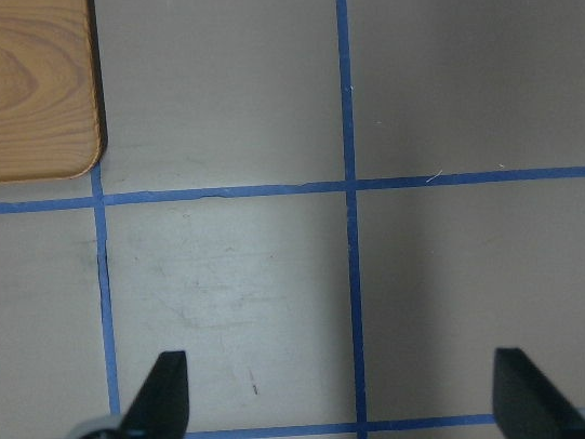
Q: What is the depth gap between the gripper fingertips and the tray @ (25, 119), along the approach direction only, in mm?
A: about 322 mm
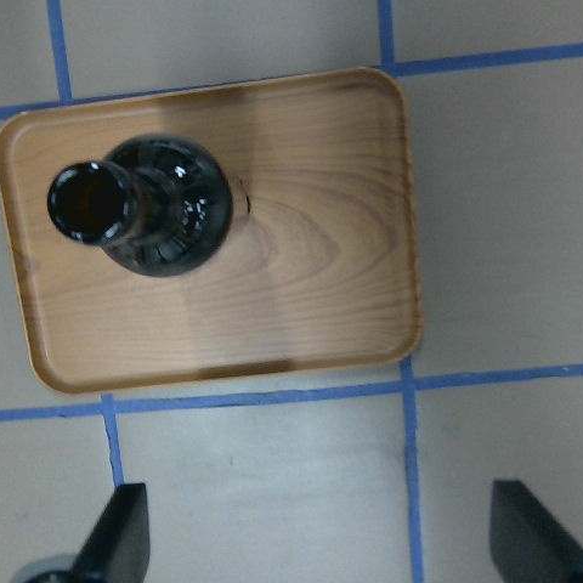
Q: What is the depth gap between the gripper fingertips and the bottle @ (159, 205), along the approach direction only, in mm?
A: about 73 mm
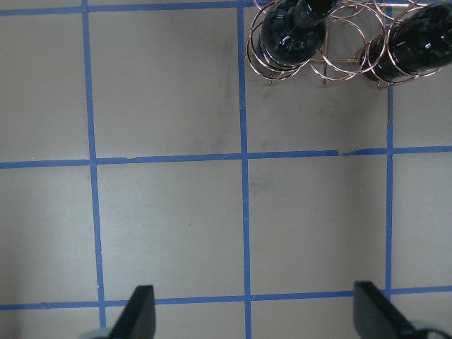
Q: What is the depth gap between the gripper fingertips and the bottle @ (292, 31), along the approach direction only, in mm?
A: about 194 mm
